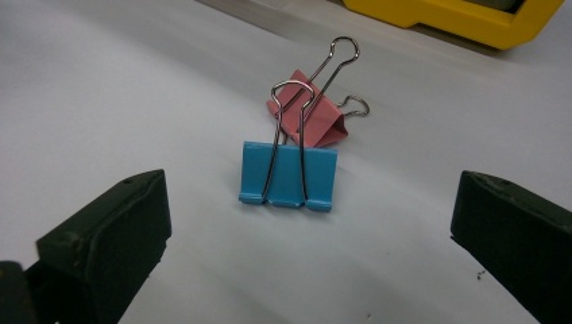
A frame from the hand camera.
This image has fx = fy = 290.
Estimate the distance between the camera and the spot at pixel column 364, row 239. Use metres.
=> 0.126
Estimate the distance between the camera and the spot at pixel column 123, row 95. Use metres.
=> 0.176
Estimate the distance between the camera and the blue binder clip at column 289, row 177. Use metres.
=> 0.129
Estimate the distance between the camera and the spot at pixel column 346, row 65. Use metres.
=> 0.195
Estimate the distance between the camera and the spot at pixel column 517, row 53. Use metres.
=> 0.208
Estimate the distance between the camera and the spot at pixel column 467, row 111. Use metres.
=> 0.173
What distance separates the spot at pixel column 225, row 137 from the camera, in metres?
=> 0.158
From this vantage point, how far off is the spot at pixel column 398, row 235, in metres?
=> 0.127
